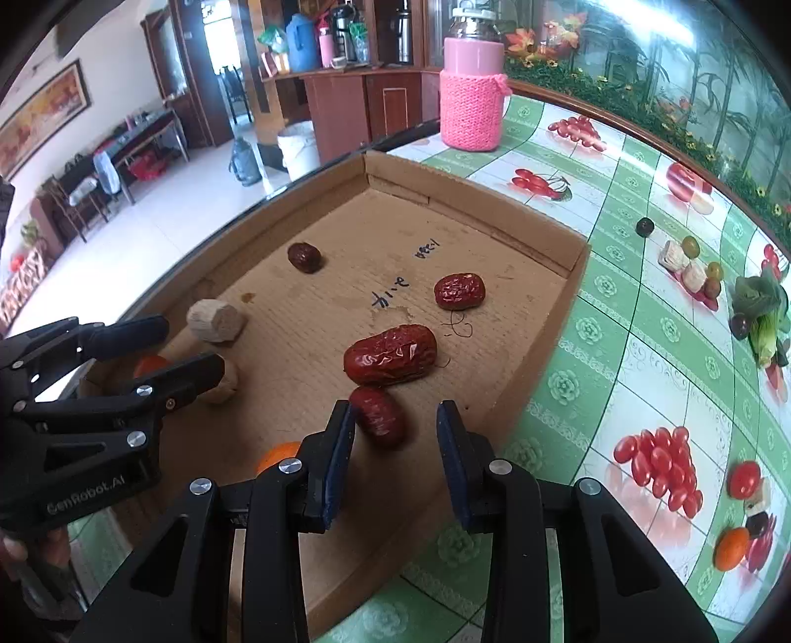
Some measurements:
Suppose a haze effect is added that grows stronger toward the top of the picture; which of the red date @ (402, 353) or the red tomato @ (624, 452) looks hazier? Format: JSON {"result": "the red date"}
Suppose a gust pushed the red tomato @ (624, 452) leftward in the camera's view. Would that bring it nearer to the red date side to side? Format: JSON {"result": "yes"}
If the red tomato @ (624, 452) swapped spots with whatever lies at the centre of the frame, would the red tomato @ (624, 452) head right or left? Format: JSON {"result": "left"}
If you set aside whichever of the dark fruit @ (306, 257) and the red tomato @ (624, 452) is farther from the camera, is the red tomato @ (624, 452) what remains? Format: JSON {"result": "yes"}
